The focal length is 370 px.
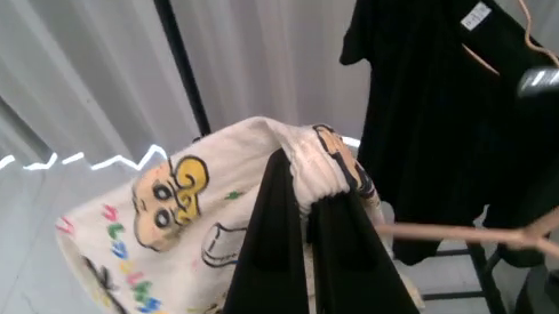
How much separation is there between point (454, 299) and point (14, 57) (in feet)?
5.436

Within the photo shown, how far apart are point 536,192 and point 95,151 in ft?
5.272

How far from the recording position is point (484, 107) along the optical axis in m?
0.567

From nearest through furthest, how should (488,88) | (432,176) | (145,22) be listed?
(488,88) < (432,176) < (145,22)

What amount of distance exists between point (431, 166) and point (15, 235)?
156.2 centimetres

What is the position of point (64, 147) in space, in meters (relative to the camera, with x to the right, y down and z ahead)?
(-0.949, -0.039, 1.609)

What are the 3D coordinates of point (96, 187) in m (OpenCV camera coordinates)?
(-0.769, 0.131, 1.533)

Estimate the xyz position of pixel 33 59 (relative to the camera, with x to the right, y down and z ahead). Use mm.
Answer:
(-845, -334, 1253)

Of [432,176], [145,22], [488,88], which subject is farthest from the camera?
[145,22]

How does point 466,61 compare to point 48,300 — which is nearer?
point 466,61

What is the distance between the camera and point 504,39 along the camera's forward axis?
495mm

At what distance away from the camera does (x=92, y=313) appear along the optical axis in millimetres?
1241

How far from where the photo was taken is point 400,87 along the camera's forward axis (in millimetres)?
664

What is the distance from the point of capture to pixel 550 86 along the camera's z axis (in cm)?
48.4

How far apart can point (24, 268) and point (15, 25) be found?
34.52 inches

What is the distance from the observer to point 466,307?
1.155m

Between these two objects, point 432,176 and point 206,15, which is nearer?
point 432,176

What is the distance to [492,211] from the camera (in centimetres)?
65.5

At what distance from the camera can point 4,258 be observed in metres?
1.392

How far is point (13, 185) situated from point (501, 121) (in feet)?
5.950

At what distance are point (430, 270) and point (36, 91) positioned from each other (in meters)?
1.549

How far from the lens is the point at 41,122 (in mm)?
1487

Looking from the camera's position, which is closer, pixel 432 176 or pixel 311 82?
pixel 432 176
